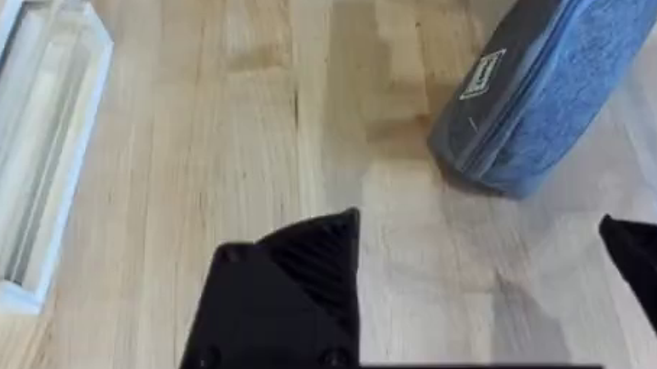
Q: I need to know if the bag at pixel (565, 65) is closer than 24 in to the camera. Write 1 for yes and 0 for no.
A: 1
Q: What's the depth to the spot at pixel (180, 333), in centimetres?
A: The distance between the lens and the spot at pixel (180, 333) is 29.9 cm.
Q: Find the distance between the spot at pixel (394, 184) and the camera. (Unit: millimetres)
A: Measured from the camera, the spot at pixel (394, 184) is 330 mm away.
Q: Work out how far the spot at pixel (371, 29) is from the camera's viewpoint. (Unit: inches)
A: Looking through the camera, the spot at pixel (371, 29) is about 14.6 in away.
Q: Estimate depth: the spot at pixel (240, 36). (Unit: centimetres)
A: The z-distance from the camera to the spot at pixel (240, 36) is 36.9 cm.
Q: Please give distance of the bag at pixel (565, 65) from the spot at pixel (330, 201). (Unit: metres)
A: In the real scene, the bag at pixel (565, 65) and the spot at pixel (330, 201) are separated by 0.154 m, point to point.
